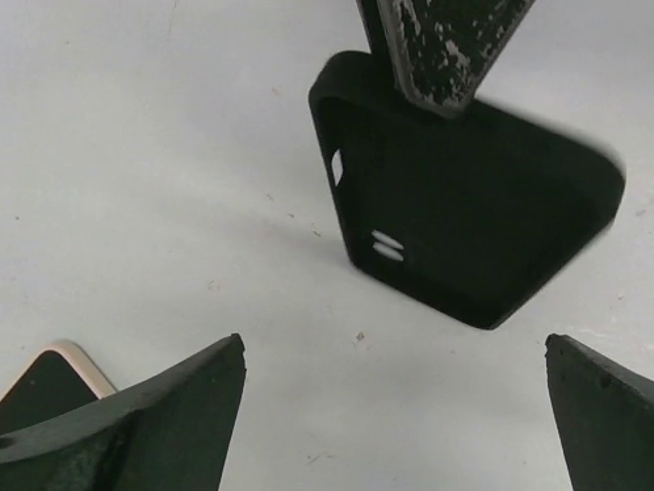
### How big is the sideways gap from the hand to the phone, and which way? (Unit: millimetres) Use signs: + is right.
-191

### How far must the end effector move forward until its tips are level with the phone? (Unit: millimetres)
62

